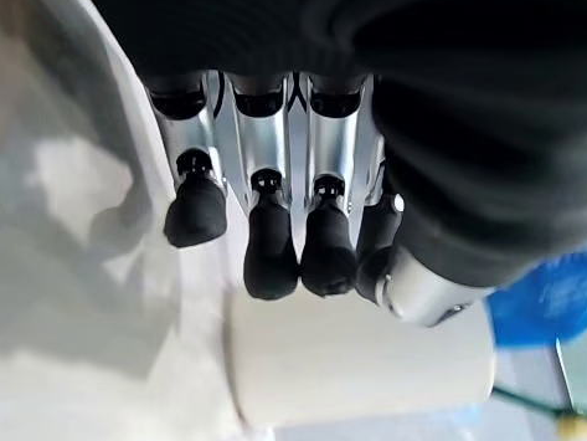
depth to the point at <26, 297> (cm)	7.8
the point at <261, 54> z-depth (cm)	7.3
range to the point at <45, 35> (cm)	9.3
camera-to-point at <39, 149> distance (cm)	8.7
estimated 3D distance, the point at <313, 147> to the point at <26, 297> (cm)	9.2
